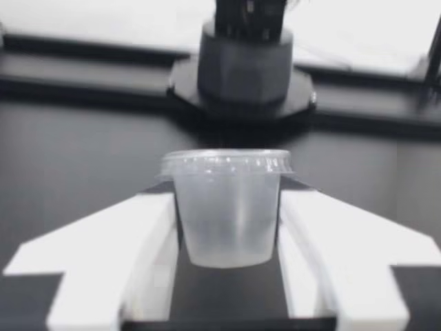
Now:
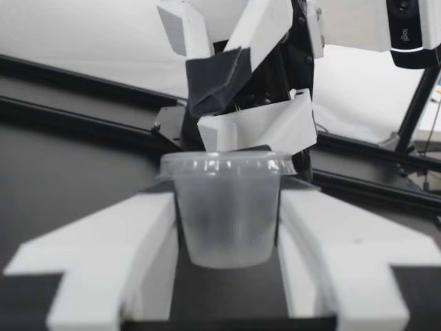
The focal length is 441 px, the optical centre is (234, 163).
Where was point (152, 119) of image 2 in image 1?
[167, 79]
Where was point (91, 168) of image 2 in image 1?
[113, 137]
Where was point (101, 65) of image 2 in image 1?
[112, 31]
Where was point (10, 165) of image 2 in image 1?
[34, 143]
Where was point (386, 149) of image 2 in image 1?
[414, 81]
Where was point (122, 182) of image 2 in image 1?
[144, 147]
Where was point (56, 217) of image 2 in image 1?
[83, 189]
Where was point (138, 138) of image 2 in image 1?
[156, 101]
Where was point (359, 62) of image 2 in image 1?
out of view
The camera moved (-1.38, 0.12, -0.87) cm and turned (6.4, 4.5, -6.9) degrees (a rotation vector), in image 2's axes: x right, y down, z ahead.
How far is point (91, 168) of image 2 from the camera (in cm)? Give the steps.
Match in image 1: (113, 137)
Lens distortion: small
Corrected for the turn = (113, 137) rotated by (-6.4, -4.5, 6.9) degrees = (76, 169)
Disparity in x = 76 - 91 = -15 px
Pixels from centre = 76 - 234 = -158 px
Depth = (focal length * move right - pixels from centre * move ahead) / disparity = (441 * (-1.38) - (-158) * (-0.87)) / (-15) = (-608.58 - 137.46) / (-15) = -746.04 / (-15) = 49.7 cm
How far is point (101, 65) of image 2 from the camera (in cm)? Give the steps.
Match in image 1: (112, 31)
Lens distortion: small
Corrected for the turn = (112, 31) rotated by (-6.4, -4.5, 6.9) degrees = (92, 65)
Disparity in x = 92 - 101 = -9 px, too small to triangulate
Depth: about 84.0 cm
